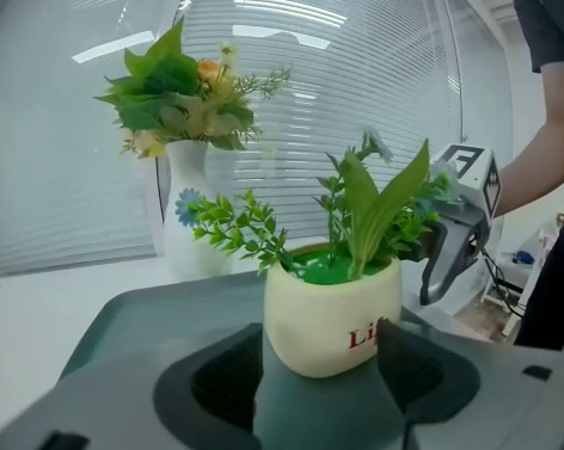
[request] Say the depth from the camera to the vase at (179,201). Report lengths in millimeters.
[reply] 229 millimeters
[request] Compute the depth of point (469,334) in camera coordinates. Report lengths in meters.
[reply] 0.100 meters
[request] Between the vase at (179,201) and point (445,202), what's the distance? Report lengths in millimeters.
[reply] 313 millimeters
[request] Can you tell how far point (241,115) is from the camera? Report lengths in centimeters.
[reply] 22.1 centimeters
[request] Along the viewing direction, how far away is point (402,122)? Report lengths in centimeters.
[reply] 44.7 centimeters
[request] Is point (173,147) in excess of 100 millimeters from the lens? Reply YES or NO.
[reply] YES
